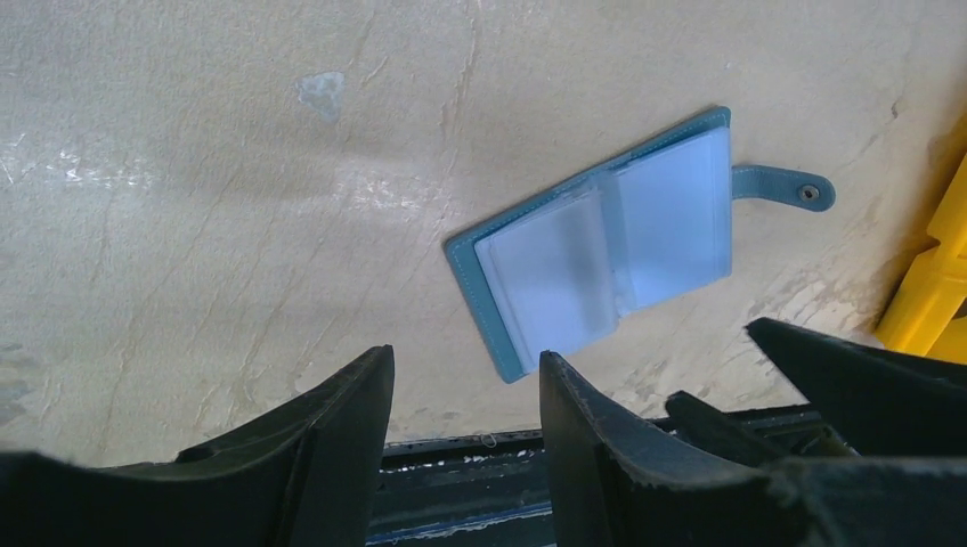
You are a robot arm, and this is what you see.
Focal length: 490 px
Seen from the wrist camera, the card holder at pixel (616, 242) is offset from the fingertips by 3 inches to the right.
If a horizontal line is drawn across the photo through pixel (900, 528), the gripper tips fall above it.
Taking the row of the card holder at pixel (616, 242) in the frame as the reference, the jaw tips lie below it.
